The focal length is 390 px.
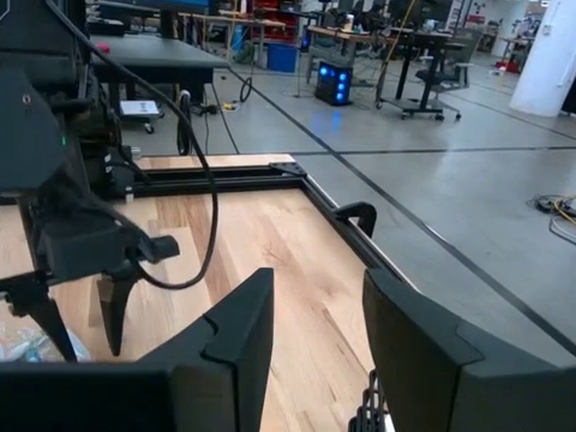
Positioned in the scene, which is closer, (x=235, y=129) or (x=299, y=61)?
(x=235, y=129)

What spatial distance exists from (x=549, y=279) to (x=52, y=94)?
2493mm

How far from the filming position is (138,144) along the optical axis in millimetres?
3097

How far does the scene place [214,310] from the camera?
0.078 metres

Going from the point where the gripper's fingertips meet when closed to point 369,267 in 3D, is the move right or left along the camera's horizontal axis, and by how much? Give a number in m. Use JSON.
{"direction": "right", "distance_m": 0.106}

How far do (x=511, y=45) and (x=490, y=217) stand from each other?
427.9cm

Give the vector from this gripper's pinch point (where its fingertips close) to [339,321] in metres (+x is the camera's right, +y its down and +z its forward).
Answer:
(0.050, 0.104, 0.347)

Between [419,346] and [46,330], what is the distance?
0.335m

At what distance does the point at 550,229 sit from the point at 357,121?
233.7cm

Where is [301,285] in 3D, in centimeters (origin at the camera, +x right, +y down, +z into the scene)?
(1.8, 8.9, 50.6)

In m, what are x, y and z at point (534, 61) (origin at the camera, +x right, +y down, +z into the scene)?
(3.256, -2.038, 5.164)

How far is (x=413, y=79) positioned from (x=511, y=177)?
254.7cm

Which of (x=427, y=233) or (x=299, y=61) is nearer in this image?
(x=427, y=233)

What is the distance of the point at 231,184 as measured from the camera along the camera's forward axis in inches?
27.99

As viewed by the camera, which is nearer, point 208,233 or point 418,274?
point 208,233

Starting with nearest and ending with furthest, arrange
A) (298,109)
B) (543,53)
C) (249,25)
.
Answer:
(298,109), (543,53), (249,25)

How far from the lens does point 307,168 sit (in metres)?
3.086

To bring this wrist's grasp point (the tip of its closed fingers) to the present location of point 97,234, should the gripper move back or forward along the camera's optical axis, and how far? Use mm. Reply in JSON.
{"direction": "forward", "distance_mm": 174}

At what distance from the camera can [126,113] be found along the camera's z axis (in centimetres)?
338.5

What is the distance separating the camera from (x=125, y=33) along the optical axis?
4.347 ft

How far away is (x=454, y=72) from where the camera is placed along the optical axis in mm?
4805

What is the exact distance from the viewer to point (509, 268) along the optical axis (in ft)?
7.164

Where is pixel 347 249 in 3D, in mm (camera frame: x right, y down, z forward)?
(90, 50, 594)

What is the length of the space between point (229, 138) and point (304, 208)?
2.913 meters

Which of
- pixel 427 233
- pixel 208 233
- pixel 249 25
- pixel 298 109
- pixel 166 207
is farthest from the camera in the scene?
pixel 249 25

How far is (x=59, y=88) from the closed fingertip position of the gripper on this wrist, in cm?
29.6

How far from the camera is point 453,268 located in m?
2.127
